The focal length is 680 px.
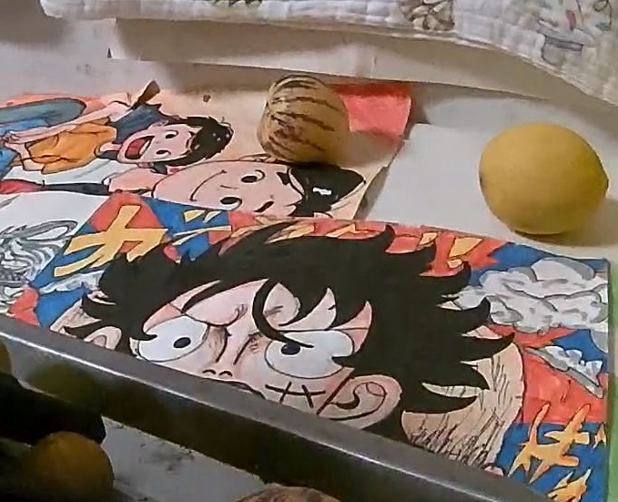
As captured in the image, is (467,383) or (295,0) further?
(295,0)

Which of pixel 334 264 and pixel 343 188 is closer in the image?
pixel 334 264

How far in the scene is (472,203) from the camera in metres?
0.356

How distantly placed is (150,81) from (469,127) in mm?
244

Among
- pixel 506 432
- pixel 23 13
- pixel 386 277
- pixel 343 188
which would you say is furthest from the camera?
pixel 23 13

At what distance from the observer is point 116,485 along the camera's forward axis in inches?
8.02

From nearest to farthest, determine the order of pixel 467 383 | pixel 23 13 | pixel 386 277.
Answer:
pixel 467 383 < pixel 386 277 < pixel 23 13

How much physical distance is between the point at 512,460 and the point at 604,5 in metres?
0.273

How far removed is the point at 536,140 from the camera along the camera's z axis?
0.309 meters

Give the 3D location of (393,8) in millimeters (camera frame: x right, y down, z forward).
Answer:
(50, -150, 397)

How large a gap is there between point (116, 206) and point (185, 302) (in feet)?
0.333

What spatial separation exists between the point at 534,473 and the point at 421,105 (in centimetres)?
30.8

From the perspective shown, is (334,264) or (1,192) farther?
(1,192)

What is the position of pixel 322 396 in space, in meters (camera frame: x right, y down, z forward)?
(0.005, 0.051, 0.236)

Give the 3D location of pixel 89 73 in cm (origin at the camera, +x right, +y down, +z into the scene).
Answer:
(-17.7, -15.4, 53.4)

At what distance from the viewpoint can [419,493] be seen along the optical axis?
179mm

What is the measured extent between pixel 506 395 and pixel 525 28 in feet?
0.783

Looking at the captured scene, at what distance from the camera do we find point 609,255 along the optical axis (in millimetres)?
311

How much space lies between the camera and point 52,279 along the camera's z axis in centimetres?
31.9

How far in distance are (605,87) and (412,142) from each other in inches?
4.97

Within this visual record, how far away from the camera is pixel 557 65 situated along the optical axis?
14.66 inches

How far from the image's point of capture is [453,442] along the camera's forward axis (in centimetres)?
21.4

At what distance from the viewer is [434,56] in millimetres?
420
